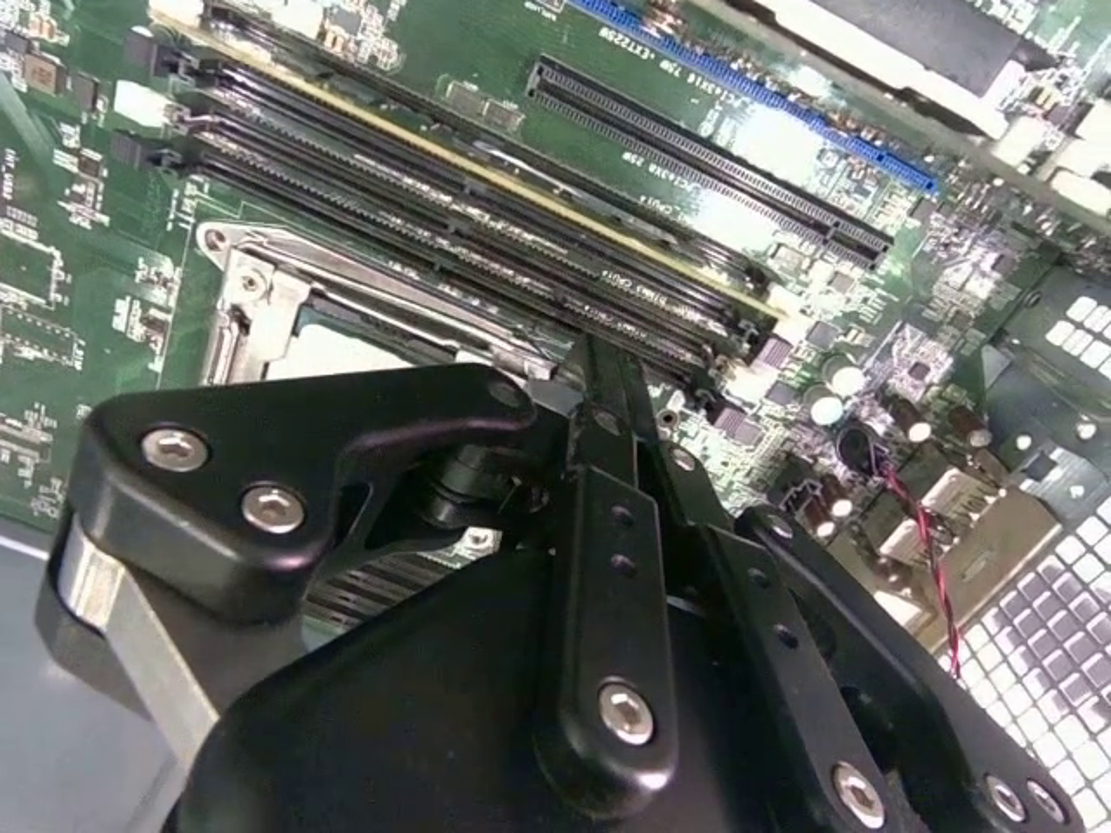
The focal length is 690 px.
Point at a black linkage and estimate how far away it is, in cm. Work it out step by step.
Position in the image: (601, 573)
Opposite edges: (545, 642), (669, 642)
Size in pixels = 669 − 545 = 124 px
True size ≈ 1.3 cm
Depth = focal length × true size / size in pixels = 690 × 1.3 / 124 = 7.2 cm
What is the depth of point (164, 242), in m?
0.174
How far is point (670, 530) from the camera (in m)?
0.107
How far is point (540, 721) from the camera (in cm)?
6.4
